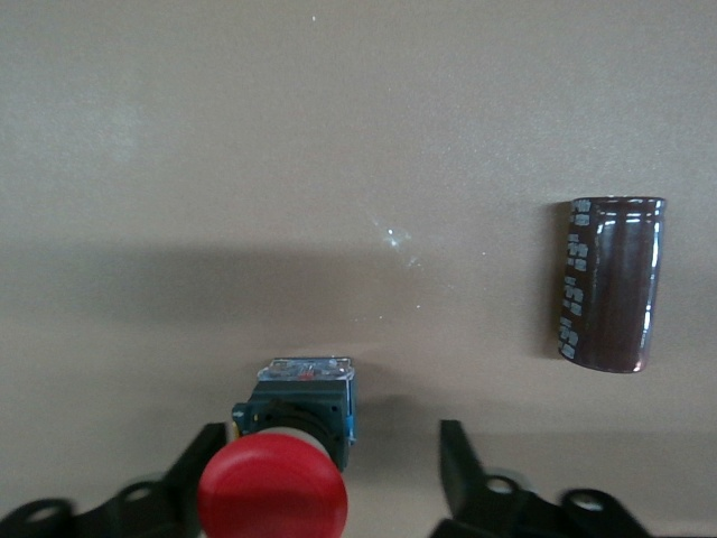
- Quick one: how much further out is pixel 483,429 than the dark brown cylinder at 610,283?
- 1.3 inches
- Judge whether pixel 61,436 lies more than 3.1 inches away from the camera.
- Yes
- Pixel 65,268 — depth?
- 6.9 inches
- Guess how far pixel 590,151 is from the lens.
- 6.6 inches
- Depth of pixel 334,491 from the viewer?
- 4.3 inches
